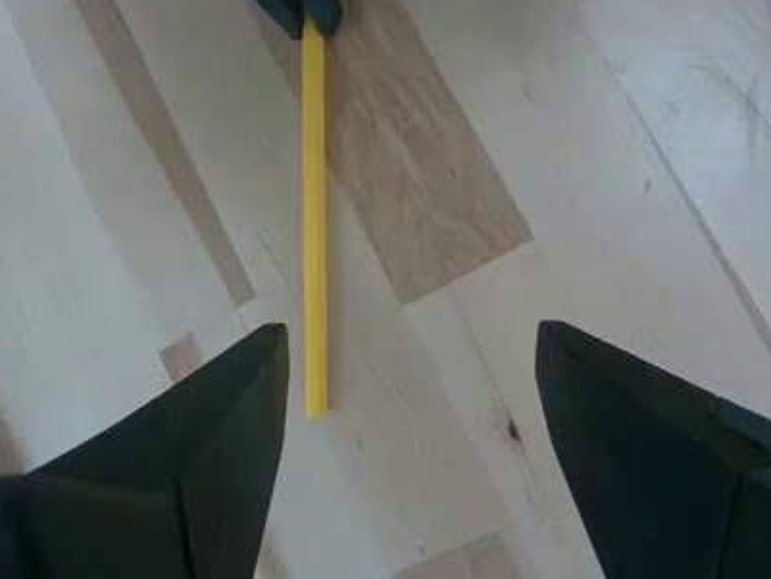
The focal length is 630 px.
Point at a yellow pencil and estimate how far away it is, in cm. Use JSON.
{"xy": [314, 41], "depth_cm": 20.6}
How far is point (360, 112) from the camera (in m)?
0.205
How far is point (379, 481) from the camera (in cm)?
20.0
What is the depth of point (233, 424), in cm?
7.4
